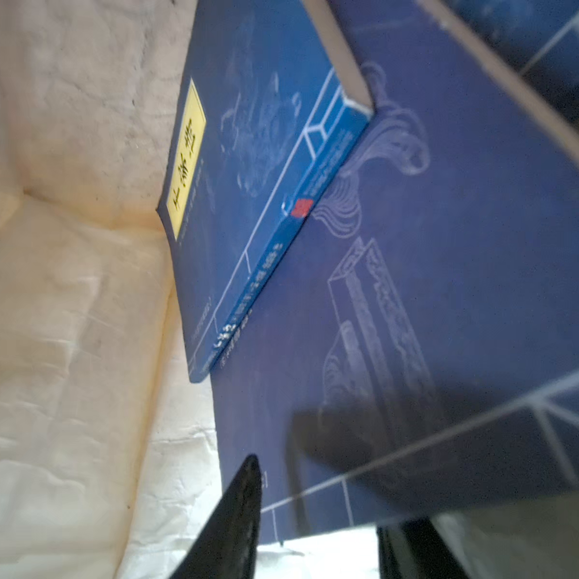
Q: Is the list [the navy book at 435,294, the top book at 274,105] already sorted by image x from largest to smallest, with x growing rightward?
A. no
B. yes
A: B
Q: If someone at the camera is told to take the leftmost of the two, which do they pick, the navy book at 435,294 or the top book at 274,105?
A. the navy book
B. the top book
A: B
Q: When painting this scene from back to front, would the top book at 274,105 be painted before the navy book at 435,294?
A. no
B. yes
A: B
Q: If you slide a card upward over the picture from the bottom, which of the navy book at 435,294 or the top book at 274,105 disappears sooner?
A. the top book
B. the navy book
A: B
Q: Would the top book at 274,105 need a longer hook than the navy book at 435,294 to pull it in to the camera?
A. yes
B. no
A: A
